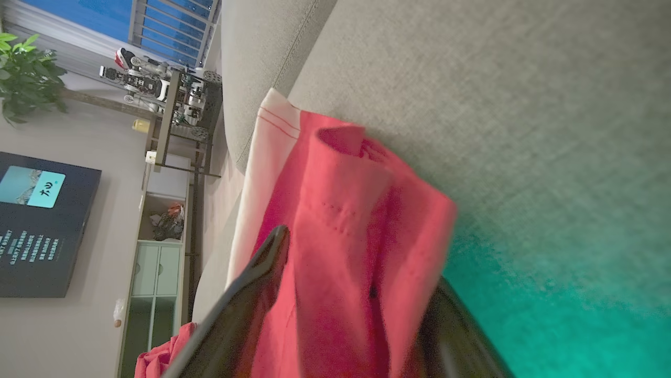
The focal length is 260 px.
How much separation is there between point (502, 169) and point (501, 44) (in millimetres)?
41

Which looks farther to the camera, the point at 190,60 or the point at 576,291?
the point at 190,60

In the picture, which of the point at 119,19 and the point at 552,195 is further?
the point at 119,19

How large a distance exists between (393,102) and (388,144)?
0.77 inches

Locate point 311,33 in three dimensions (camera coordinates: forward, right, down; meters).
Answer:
(0.343, -0.032, -0.204)

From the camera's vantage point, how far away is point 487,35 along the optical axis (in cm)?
8.6

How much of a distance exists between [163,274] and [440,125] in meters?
2.26

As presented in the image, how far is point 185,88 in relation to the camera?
230.1 cm

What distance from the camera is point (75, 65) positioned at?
248.4cm

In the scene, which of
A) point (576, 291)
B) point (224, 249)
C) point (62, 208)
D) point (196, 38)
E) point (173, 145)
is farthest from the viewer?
point (196, 38)

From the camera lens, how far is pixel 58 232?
176.0 cm

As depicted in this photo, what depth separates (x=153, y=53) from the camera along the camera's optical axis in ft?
9.43

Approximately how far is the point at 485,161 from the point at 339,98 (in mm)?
98

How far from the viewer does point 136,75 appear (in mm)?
2046

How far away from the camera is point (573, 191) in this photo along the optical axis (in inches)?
2.41

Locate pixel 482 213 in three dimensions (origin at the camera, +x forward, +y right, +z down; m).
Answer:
(0.077, 0.044, 0.008)

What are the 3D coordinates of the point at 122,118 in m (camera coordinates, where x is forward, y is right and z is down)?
(2.591, -2.174, -0.711)

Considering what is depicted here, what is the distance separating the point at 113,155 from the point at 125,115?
21.06 inches

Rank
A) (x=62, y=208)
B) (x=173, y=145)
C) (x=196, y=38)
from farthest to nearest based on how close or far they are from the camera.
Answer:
(x=196, y=38), (x=173, y=145), (x=62, y=208)

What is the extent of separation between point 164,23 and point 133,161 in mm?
1513

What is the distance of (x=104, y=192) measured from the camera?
2142 mm

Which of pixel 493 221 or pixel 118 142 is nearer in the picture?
pixel 493 221

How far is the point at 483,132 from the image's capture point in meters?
0.08
